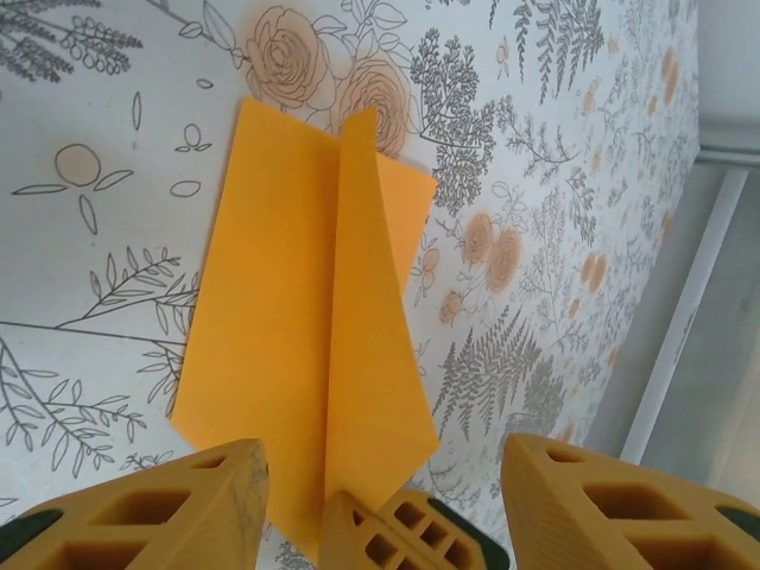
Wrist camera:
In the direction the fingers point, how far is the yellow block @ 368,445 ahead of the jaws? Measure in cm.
5.1

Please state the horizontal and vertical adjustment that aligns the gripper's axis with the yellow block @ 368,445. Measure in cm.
left by 0.5, down by 4.6

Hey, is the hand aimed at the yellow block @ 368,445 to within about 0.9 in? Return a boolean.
False

